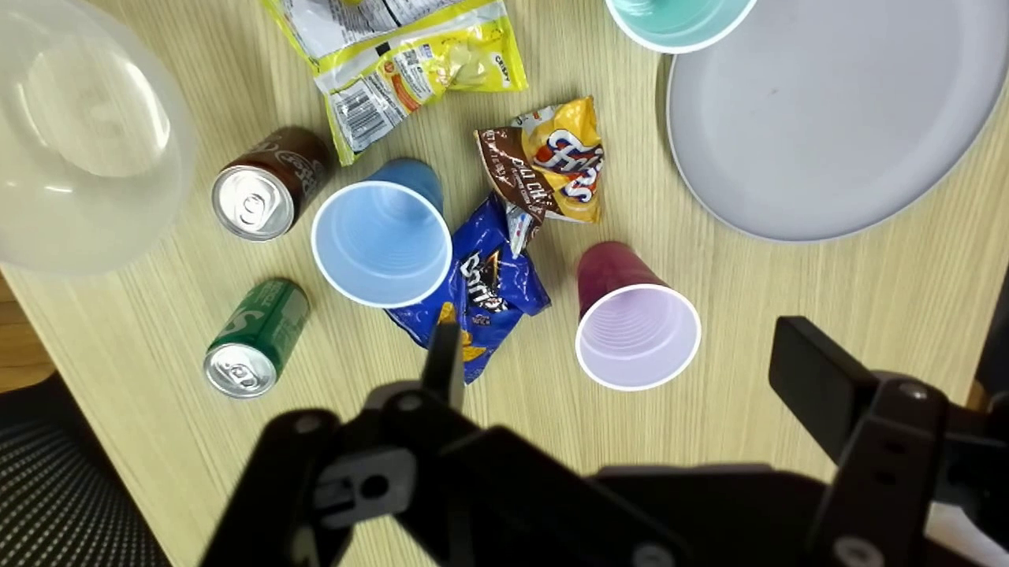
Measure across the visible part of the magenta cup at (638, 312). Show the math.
Real span: about 10.7 cm
Edges: (637, 390), (639, 258)
Apparent span = sqrt((639 - 637)^2 + (390 - 258)^2) = 132 px
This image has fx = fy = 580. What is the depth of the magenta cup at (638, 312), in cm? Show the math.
Distance from the camera = focal length * real span / apparent span = 580 * 10.7 / 132 = 47.0 cm
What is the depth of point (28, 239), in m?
0.437
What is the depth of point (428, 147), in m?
0.475
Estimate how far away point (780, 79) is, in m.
0.456
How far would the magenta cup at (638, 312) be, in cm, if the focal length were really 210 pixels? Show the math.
Distance from the camera = focal length * real span / apparent span = 210 * 10.7 / 132 = 17.0 cm
